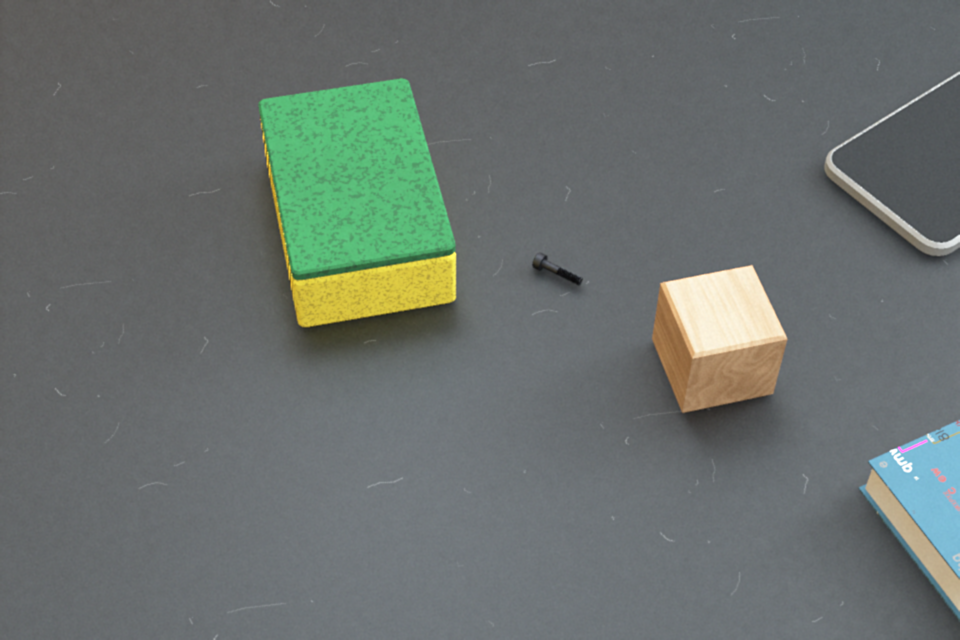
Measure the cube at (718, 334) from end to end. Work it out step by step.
True size ≈ 5.3 cm
Edge pixels: (706, 274), (732, 401)
Size in pixels = √((732 - 706)² + (401 - 274)²) = 130 px
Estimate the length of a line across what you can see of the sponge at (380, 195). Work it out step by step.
True size ≈ 7.0 cm
Edge pixels: (277, 215), (438, 185)
Size in pixels = √((438 - 277)² + (215 - 185)²) = 164 px
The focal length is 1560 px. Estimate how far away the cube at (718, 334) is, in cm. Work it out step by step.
Distance from the camera = focal length × true size / size in pixels = 1560 × 5.3 / 130 = 63.6 cm
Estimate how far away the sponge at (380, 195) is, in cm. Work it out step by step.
Distance from the camera = focal length × true size / size in pixels = 1560 × 7.0 / 164 = 66.6 cm
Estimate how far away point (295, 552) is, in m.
0.598
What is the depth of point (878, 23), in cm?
79.2
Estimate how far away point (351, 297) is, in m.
0.656
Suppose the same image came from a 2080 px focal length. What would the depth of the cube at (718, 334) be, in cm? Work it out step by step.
Distance from the camera = focal length × true size / size in pixels = 2080 × 5.3 / 130 = 84.8 cm
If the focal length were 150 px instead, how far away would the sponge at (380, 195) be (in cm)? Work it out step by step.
Distance from the camera = focal length × true size / size in pixels = 150 × 7.0 / 164 = 6.4 cm
